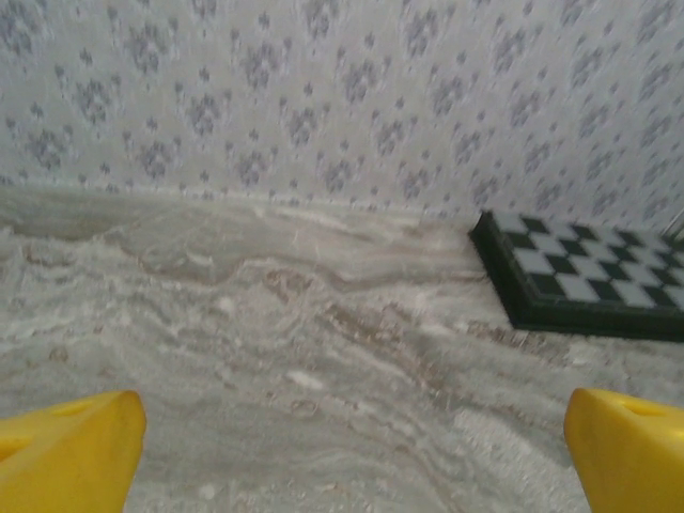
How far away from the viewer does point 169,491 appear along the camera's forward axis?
28.2 centimetres

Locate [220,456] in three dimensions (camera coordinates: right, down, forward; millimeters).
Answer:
(-93, 146, 305)

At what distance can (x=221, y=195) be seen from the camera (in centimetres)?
56.4

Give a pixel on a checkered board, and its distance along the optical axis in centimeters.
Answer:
[599,278], 51.4 centimeters

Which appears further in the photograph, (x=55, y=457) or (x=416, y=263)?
(x=416, y=263)

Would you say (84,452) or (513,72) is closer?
(84,452)

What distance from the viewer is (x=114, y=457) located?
0.08 metres

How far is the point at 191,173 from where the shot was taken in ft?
1.76

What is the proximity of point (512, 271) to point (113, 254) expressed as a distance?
439 mm

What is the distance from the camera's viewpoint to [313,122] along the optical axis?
0.52m

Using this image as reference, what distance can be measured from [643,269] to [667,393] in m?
0.17

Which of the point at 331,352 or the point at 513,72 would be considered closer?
the point at 331,352

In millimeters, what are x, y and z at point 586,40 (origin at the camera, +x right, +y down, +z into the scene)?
(295, -268, 512)

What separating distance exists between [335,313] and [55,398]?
0.25 metres

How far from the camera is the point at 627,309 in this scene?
47.8 cm

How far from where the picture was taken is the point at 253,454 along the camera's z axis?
312 mm

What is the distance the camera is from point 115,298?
15.33 inches

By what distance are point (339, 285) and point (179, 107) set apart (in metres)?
0.28
